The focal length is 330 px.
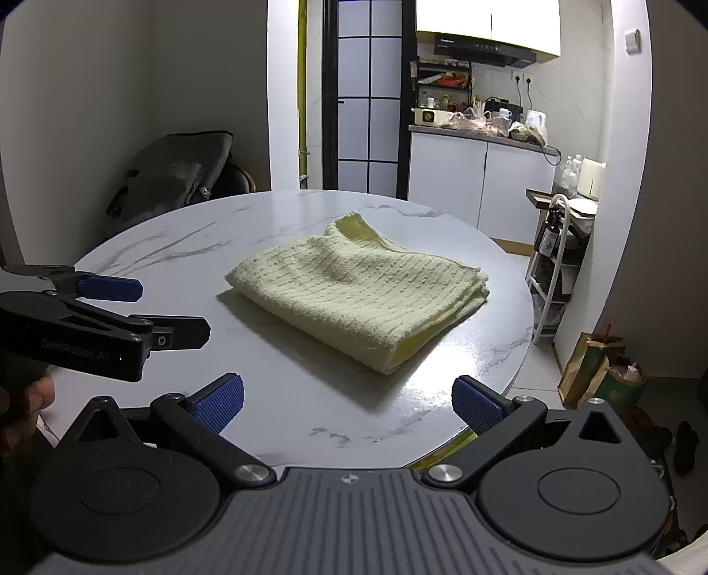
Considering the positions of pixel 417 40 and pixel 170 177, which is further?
pixel 417 40

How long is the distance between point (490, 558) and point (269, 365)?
0.596 ft

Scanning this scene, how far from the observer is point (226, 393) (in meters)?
0.108

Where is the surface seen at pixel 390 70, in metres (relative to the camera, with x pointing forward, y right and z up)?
(2.078, 0.295, 1.777)

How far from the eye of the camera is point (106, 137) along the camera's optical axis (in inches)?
27.76

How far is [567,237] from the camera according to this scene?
107.5 centimetres

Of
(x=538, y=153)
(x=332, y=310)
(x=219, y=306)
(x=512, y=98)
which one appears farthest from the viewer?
(x=512, y=98)

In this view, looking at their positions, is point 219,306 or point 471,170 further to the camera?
point 471,170

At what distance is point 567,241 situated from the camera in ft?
3.539

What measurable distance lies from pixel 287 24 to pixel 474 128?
139.3 centimetres

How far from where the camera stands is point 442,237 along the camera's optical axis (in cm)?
40.3

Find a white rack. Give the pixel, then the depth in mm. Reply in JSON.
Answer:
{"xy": [553, 266], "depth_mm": 1172}

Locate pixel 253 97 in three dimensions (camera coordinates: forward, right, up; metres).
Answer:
(0.805, -0.292, 0.600)

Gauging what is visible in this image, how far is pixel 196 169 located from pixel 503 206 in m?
1.861

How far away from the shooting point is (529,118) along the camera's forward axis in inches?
68.38

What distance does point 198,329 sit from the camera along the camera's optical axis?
16.9 cm

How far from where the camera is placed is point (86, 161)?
66.1cm

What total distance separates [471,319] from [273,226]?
28.9 centimetres

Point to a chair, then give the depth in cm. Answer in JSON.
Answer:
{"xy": [177, 173], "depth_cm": 75.4}
